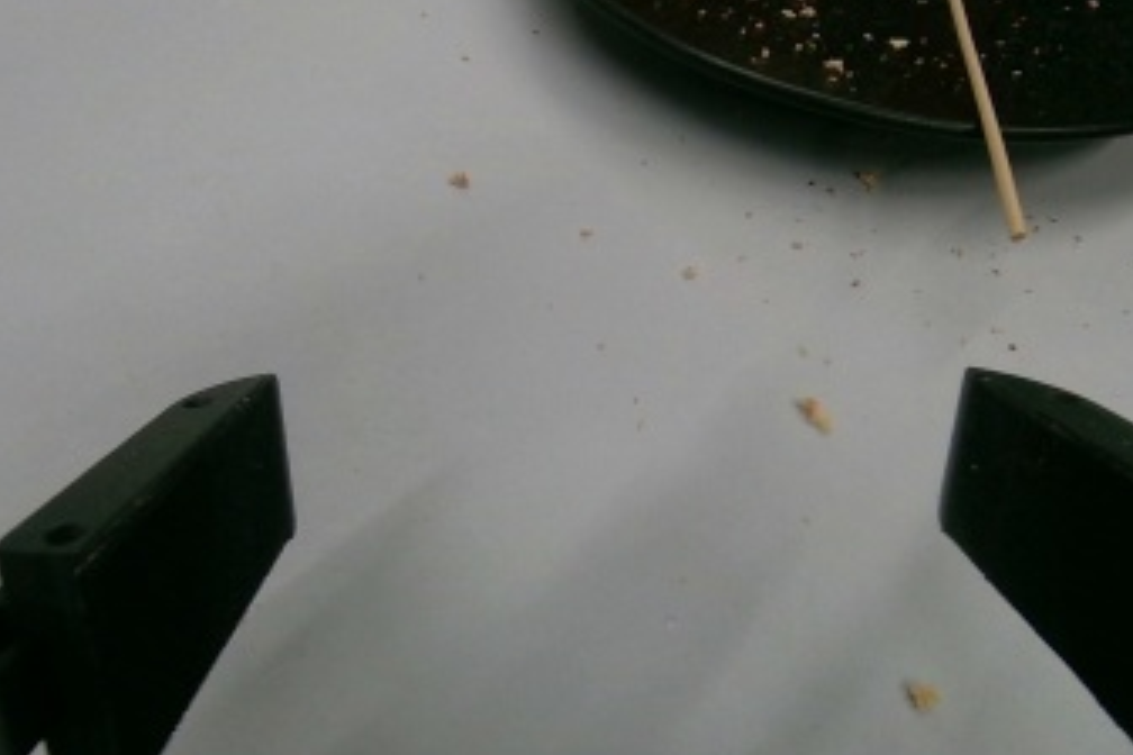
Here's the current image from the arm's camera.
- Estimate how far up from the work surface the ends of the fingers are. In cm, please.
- To bring its tips level with the work surface, the hand must descend 2.0 cm.
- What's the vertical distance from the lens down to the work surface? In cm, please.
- The lens's height over the work surface is 11.8 cm.
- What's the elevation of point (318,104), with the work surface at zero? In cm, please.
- Relative to the work surface, the height of point (318,104) is 0.0 cm.
